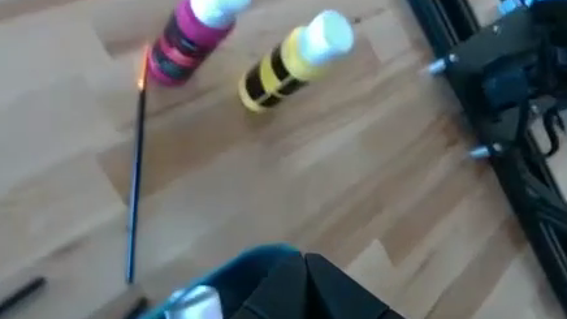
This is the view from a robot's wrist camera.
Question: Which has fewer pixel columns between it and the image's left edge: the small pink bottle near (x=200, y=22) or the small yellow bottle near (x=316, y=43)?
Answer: the small pink bottle

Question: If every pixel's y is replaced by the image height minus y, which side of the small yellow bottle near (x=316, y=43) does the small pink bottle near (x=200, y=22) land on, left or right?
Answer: left

